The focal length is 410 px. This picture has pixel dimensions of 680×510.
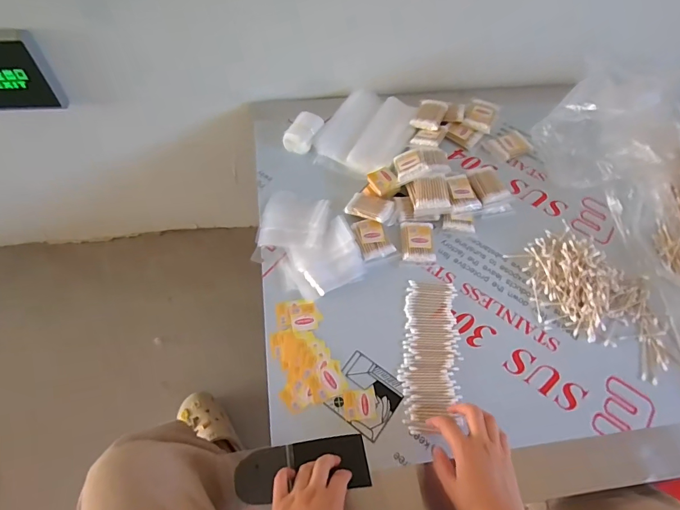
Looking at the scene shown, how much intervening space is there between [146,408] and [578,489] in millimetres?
1017

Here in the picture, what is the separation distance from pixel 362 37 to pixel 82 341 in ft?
3.39

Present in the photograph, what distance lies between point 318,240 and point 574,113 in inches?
17.64

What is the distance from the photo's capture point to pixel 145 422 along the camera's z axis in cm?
108.9

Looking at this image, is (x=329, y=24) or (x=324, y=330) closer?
(x=324, y=330)

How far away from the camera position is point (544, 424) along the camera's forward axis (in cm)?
56.7

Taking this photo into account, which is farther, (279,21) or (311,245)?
(279,21)

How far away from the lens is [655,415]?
0.57 meters

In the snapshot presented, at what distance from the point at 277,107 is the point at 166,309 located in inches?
24.24

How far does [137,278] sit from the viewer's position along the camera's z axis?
1.12m

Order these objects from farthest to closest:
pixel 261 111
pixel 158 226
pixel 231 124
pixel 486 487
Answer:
pixel 158 226 > pixel 231 124 > pixel 261 111 > pixel 486 487

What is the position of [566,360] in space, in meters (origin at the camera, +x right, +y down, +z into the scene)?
(0.335, 0.157, 0.605)

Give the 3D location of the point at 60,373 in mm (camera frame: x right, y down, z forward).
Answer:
(-717, 305, 1049)

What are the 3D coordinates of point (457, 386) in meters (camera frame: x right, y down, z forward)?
(0.167, 0.188, 0.581)

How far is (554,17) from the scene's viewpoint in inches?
42.62

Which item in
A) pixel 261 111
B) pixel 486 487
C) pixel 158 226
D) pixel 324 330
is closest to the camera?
pixel 486 487

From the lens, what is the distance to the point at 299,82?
90.2 centimetres

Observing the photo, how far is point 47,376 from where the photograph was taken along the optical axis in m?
1.03

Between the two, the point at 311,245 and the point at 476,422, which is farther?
the point at 311,245

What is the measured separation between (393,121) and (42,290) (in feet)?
3.31

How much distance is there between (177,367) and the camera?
101.3cm

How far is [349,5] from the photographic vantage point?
0.84 m

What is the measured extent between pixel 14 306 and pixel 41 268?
0.12 metres
